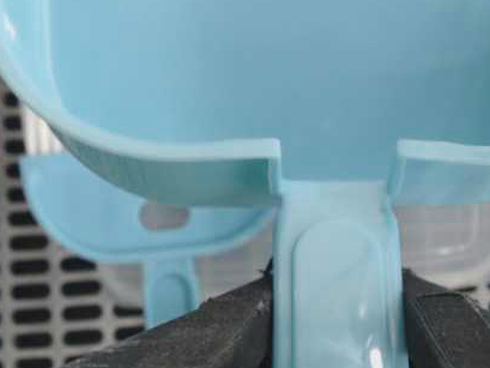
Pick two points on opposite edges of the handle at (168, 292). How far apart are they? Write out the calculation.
Physical span ≈ 2.7 cm
Opposite edges: (143, 294), (200, 291)
Span in the image = √((200 - 143)² + (294 - 291)²) = 57 px
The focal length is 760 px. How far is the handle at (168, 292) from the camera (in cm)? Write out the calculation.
Distance = focal length × physical span / span in the image = 760 × 2.7 / 57 = 36.0 cm
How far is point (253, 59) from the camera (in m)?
0.183
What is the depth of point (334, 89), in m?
0.183
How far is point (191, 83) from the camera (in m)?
0.182
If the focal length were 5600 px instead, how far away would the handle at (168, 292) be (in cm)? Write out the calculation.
Distance = focal length × physical span / span in the image = 5600 × 2.7 / 57 = 265.3 cm
